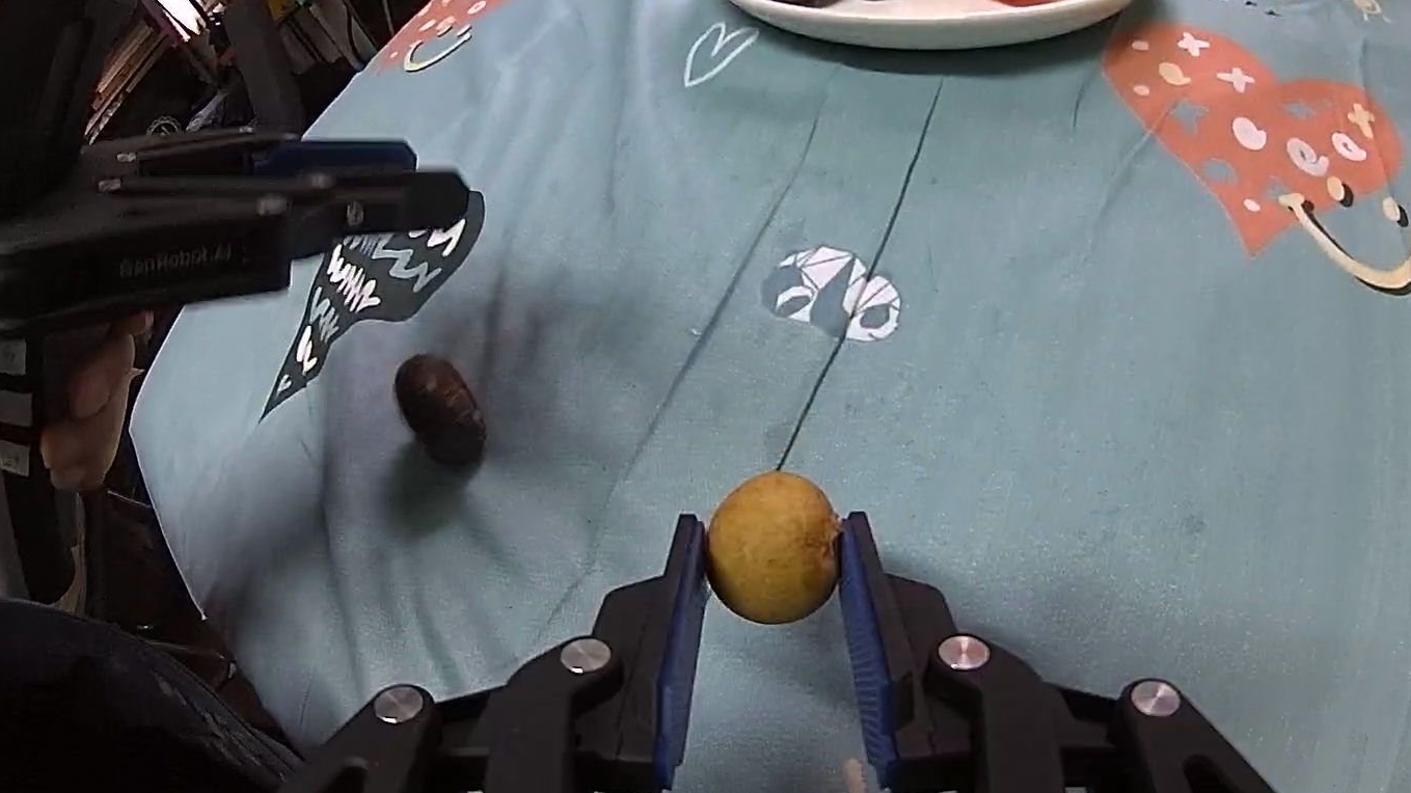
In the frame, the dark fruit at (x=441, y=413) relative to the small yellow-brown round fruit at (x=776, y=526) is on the left.
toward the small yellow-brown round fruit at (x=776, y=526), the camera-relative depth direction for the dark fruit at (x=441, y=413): closer
